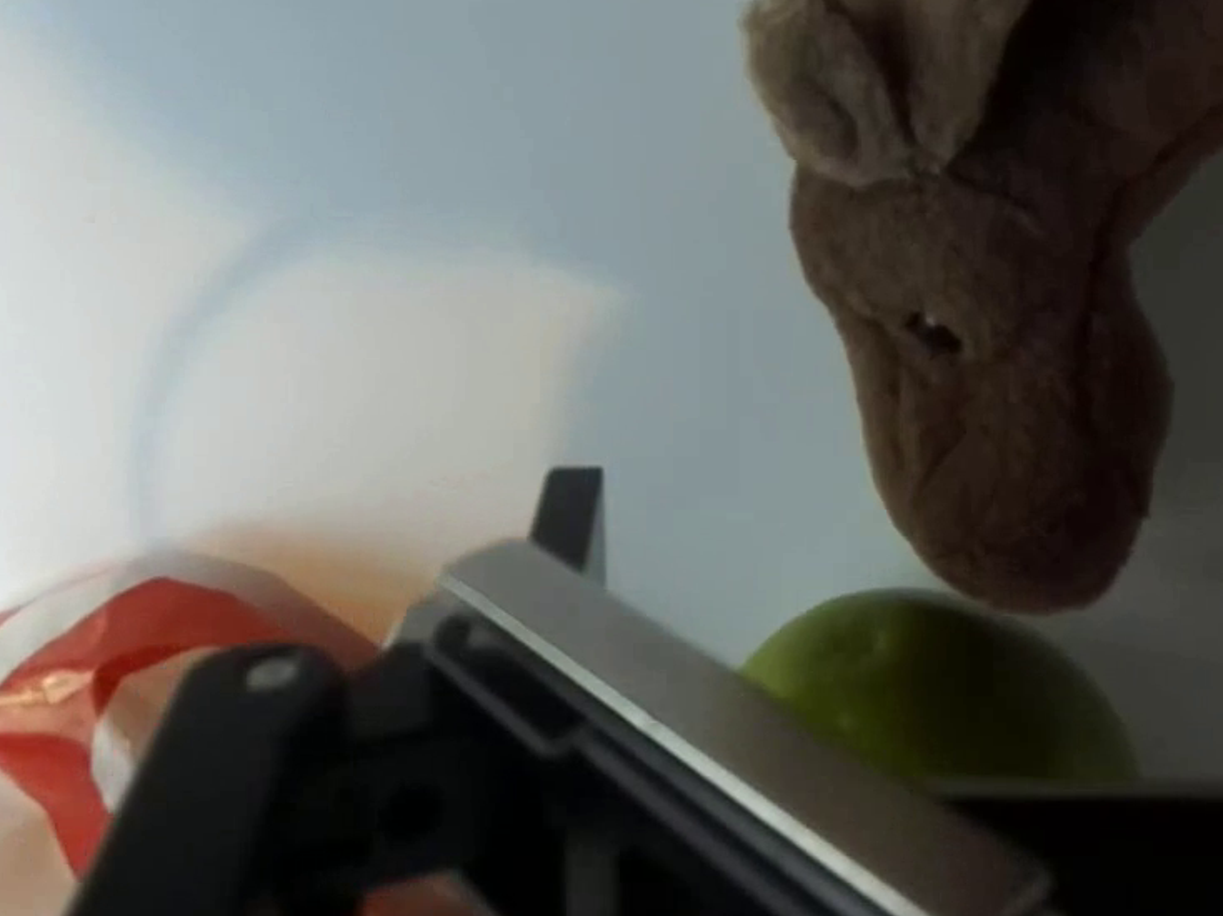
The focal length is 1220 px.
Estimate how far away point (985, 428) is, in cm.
14.7
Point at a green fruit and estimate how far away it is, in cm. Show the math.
Pixel: (918, 680)
Endpoints: (776, 633), (1136, 765)
Span in pixels = sqrt((1136 - 776)^2 + (765 - 633)^2) = 383 px
Real span: about 5.3 cm
Depth = focal length * real span / span in pixels = 1220 * 5.3 / 383 = 16.9 cm
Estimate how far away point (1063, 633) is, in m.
0.199
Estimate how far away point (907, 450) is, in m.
0.155
